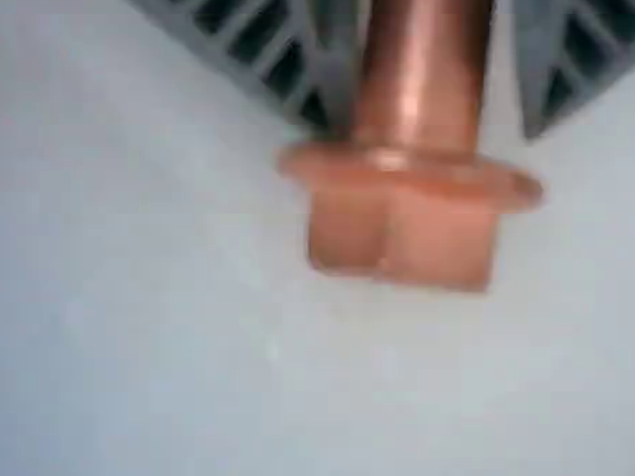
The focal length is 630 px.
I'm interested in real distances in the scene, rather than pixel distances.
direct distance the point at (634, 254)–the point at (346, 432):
0.069 m
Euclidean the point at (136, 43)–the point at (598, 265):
0.109 m
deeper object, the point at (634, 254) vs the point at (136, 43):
the point at (136, 43)
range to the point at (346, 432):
0.138 m
